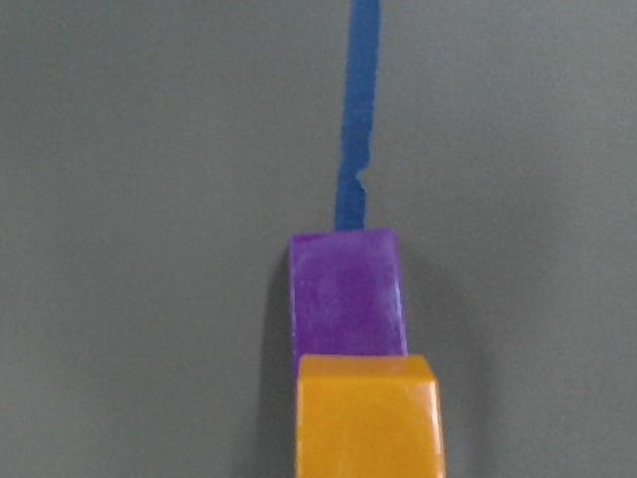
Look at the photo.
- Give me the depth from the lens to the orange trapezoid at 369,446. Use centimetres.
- 14 cm.
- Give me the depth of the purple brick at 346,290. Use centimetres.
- 18 cm.
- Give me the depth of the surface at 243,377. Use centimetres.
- 20 cm.
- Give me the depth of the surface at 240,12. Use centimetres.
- 20 cm.
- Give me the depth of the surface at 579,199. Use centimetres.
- 20 cm.
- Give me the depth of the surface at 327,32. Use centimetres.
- 20 cm.
